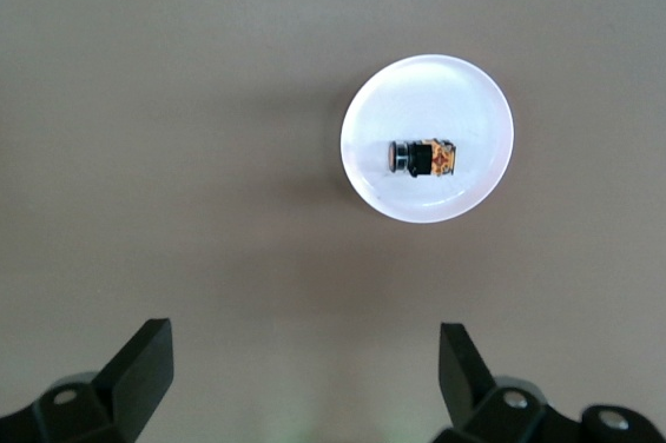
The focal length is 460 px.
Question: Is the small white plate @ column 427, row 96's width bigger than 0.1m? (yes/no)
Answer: yes

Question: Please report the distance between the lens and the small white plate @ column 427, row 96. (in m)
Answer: about 0.488m

